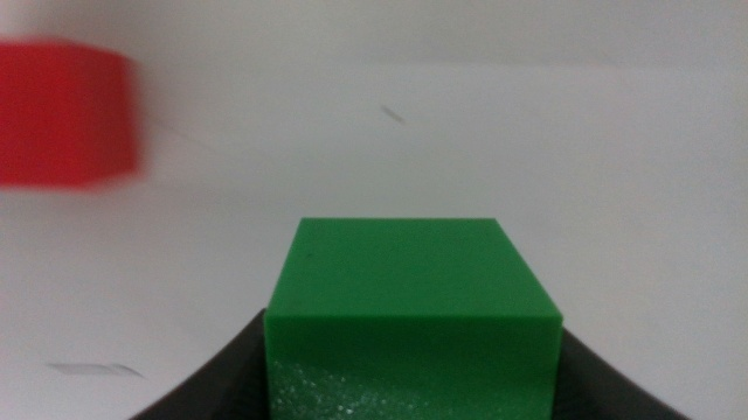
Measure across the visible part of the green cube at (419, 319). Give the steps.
Actual size ≈ 5.8 cm
Opposite edges: (264, 319), (562, 319)
Size in pixels = 562 - 264 = 298 px
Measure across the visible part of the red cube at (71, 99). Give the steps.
Actual size ≈ 4.7 cm
Opposite edges: (71, 41), (71, 189)
Size in pixels = 189 - 41 = 148 px
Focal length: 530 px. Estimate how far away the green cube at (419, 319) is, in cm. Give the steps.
Depth = focal length × actual size / size in pixels = 530 × 5.8 / 298 = 10.3 cm
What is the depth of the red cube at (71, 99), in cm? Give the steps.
Depth = focal length × actual size / size in pixels = 530 × 4.7 / 148 = 16.8 cm
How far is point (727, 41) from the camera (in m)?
0.239
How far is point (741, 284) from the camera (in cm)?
26.1
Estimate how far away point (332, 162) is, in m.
0.242
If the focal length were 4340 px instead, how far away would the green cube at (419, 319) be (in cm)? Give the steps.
Depth = focal length × actual size / size in pixels = 4340 × 5.8 / 298 = 84.5 cm
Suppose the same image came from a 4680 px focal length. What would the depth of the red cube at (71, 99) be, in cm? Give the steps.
Depth = focal length × actual size / size in pixels = 4680 × 4.7 / 148 = 148.6 cm
